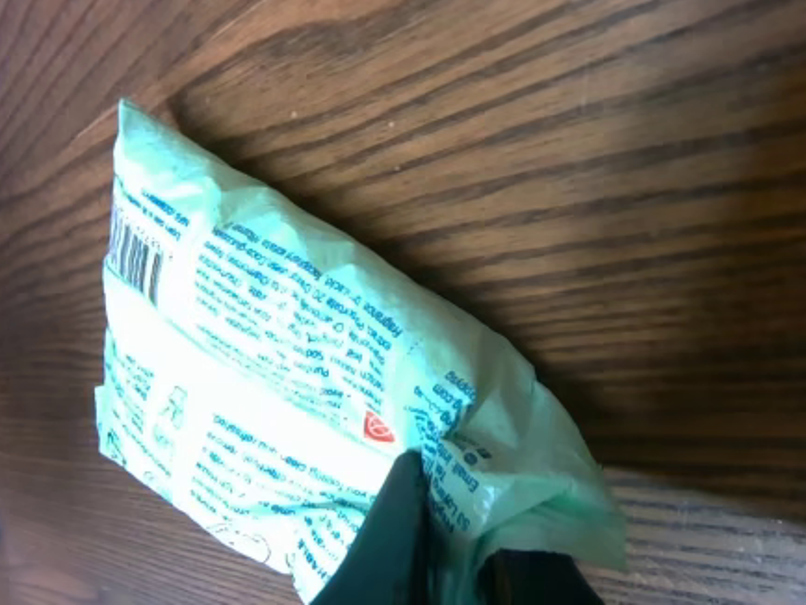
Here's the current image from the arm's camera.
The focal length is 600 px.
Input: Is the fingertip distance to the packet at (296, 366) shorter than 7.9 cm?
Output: Yes
